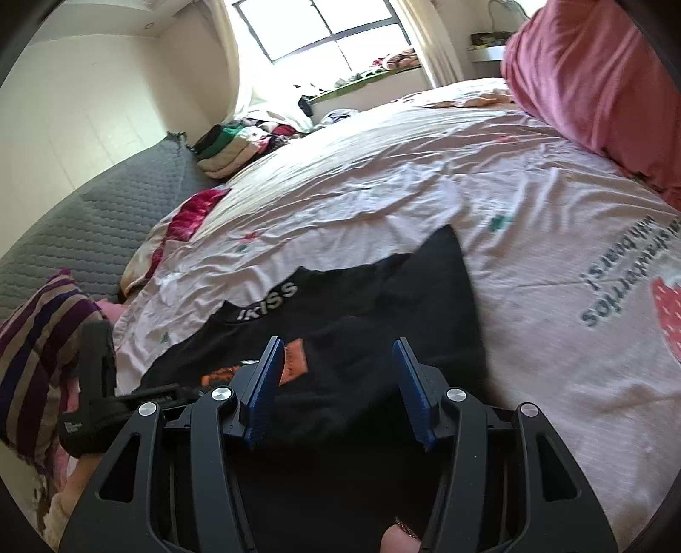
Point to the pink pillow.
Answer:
(596, 81)

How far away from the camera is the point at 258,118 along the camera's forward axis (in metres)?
1.81

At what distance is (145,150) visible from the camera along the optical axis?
125.9cm

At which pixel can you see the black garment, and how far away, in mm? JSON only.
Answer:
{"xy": [375, 323], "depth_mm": 223}

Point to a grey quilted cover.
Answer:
(106, 221)

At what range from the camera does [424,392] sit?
7.8 cm

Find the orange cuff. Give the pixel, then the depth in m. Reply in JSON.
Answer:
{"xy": [221, 376], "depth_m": 0.260}

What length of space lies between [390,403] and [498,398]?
0.07 m

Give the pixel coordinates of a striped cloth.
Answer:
(38, 353)

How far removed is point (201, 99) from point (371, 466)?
3222 mm

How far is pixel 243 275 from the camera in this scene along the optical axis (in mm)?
432

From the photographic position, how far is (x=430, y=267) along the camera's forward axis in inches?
8.91

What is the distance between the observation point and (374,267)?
28.4cm

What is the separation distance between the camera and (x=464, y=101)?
68.8 centimetres

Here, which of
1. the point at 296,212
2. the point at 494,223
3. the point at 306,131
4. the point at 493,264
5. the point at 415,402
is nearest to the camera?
the point at 415,402

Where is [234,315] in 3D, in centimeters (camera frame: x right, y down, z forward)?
(-14.4, 5.1, 34.0)

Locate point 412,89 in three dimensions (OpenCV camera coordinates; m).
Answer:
(0.770, -1.975, 2.120)

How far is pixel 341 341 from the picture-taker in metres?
0.23

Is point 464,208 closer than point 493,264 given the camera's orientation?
No

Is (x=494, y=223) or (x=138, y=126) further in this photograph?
(x=138, y=126)

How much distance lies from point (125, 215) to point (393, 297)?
1368mm

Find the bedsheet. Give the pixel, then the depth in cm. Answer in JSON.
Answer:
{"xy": [383, 169], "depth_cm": 49.8}

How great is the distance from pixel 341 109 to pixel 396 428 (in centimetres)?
262.2
